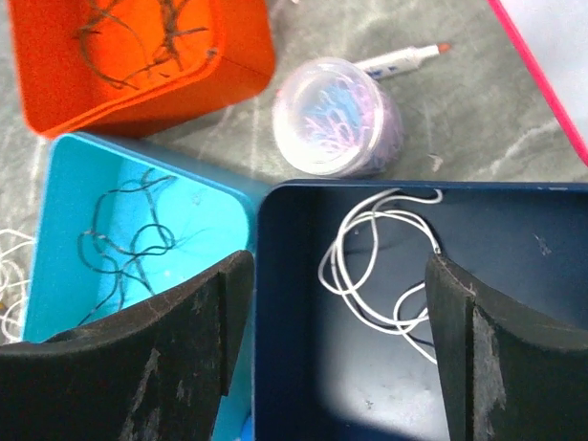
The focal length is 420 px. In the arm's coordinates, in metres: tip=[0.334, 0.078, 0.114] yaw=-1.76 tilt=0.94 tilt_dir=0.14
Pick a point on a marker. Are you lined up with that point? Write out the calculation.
Marker: pixel (399, 62)
Spot straight below the gripper: (417, 241)
Error right in the picture ≈ -0.008 m
Error up in the picture ≈ 0.103 m
Picture right, in the arm's axes = (cos(yaw), sin(yaw)) = (cos(-1.76), sin(-1.76)) = (-0.188, -0.982)
Picture up, in the arm's axes = (-sin(yaw), cos(yaw)) = (0.982, -0.188)
Move = error right · picture right + error up · picture up = -0.008 · (-0.188, -0.982) + 0.103 · (0.982, -0.188) = (0.103, -0.012) m
Goal = tip + move = (0.334, 0.078) + (0.103, -0.012) = (0.437, 0.066) m
Distance to move = √(0.103² + (-0.012)²) = 0.104 m
Lined up (within 0.02 m)? 0.104 ≥ 0.02, so no
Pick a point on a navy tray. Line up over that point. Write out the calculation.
Navy tray: pixel (565, 244)
Spot straight below the gripper: (417, 241)
Error right in the picture ≈ 0.078 m
Error up in the picture ≈ 0.001 m
Picture right, in the arm's axes = (cos(yaw), sin(yaw)) = (cos(-1.76), sin(-1.76)) = (-0.188, -0.982)
Picture up, in the arm's axes = (-sin(yaw), cos(yaw)) = (0.982, -0.188)
Move = error right · picture right + error up · picture up = 0.078 · (-0.188, -0.982) + 0.001 · (0.982, -0.188) = (-0.014, -0.077) m
Goal = tip + move = (0.334, 0.078) + (-0.014, -0.077) = (0.320, 0.001) m
Distance to move = √((-0.014)² + (-0.077)²) = 0.078 m
Lined up before moving (within 0.02 m)? 0.078 ≥ 0.02, so no
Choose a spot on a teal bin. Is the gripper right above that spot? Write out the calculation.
Teal bin: pixel (202, 202)
Spot straight below the gripper: (417, 241)
Error right in the picture ≈ -0.163 m
Error up in the picture ≈ 0.024 m
Picture right, in the arm's axes = (cos(yaw), sin(yaw)) = (cos(-1.76), sin(-1.76)) = (-0.188, -0.982)
Picture up, in the arm's axes = (-sin(yaw), cos(yaw)) = (0.982, -0.188)
Move = error right · picture right + error up · picture up = -0.163 · (-0.188, -0.982) + 0.024 · (0.982, -0.188) = (0.054, 0.156) m
Goal = tip + move = (0.334, 0.078) + (0.054, 0.156) = (0.388, 0.234) m
Distance to move = √(0.054² + 0.156²) = 0.165 m
Lined up (within 0.02 m)? 0.165 ≥ 0.02, so no
